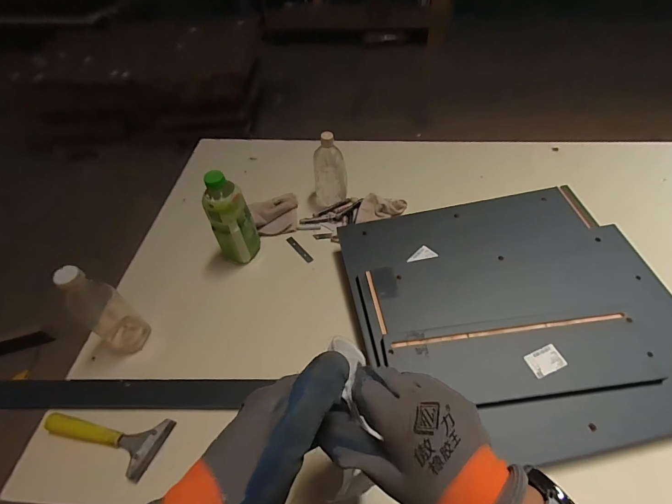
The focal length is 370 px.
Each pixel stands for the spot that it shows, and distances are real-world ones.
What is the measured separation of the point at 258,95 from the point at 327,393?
104.03 inches

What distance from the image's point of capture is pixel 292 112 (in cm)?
260.9

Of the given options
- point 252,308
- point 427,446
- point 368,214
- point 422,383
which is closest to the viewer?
point 427,446

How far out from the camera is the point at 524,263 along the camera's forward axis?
739mm

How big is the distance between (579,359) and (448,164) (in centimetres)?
73.4

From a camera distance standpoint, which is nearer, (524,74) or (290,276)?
(290,276)

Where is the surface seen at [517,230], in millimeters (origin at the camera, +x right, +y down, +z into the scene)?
(404, -46, 802)

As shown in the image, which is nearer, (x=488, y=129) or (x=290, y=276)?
(x=290, y=276)

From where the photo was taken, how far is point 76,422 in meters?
0.64

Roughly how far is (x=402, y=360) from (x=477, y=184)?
2.359 feet

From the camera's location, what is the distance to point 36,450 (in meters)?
0.65

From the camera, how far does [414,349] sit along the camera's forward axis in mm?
624

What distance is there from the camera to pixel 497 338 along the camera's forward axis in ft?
2.07

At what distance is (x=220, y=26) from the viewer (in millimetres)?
2345

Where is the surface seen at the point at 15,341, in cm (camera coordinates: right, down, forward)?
(-135.3, 38.1, 160.5)

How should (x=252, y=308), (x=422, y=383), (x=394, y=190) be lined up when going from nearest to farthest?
(x=422, y=383) → (x=252, y=308) → (x=394, y=190)

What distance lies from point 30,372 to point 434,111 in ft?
8.49

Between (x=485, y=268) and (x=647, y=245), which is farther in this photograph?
(x=647, y=245)

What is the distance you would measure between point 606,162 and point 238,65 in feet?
6.89

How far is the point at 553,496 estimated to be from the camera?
0.727 ft

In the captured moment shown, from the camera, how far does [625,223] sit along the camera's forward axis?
3.309 feet

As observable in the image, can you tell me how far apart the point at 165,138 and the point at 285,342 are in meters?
1.99

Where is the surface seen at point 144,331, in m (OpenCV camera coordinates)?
(-0.398, 0.166, 0.777)
